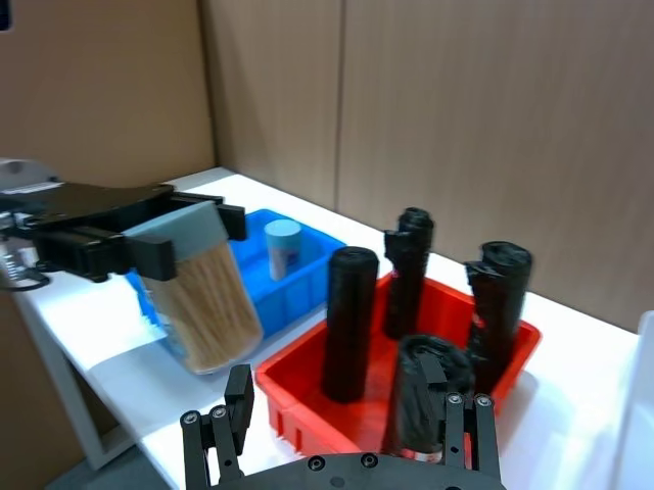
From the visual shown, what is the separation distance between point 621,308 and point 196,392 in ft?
1.753

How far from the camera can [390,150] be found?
2.190 ft

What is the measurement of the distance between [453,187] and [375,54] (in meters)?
0.239

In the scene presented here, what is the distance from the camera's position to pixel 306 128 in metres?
0.776

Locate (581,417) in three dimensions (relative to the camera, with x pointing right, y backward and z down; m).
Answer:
(0.261, -0.404, 0.174)

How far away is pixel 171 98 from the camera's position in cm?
86.1

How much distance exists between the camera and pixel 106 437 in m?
0.999

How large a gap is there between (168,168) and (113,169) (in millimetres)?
122

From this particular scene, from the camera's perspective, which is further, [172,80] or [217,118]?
[217,118]

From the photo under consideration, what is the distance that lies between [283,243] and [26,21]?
558mm

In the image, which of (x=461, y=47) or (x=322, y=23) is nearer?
(x=461, y=47)

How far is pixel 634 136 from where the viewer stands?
44.6 cm

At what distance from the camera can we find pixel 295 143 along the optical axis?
0.809 metres

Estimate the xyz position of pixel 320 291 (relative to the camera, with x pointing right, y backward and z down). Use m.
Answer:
(-0.006, -0.539, 0.062)

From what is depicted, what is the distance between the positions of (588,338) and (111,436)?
1064 millimetres

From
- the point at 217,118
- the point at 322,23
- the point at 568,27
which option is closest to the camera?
the point at 568,27

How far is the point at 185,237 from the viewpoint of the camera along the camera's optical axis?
188 mm

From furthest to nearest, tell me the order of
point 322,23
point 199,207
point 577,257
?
point 322,23 → point 577,257 → point 199,207

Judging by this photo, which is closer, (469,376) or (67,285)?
(469,376)

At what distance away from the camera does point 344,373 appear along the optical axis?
1.265ft

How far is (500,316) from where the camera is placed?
1.210 feet

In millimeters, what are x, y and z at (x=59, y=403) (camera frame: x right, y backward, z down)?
(-583, -877, 349)

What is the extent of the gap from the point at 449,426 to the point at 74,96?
2.759ft
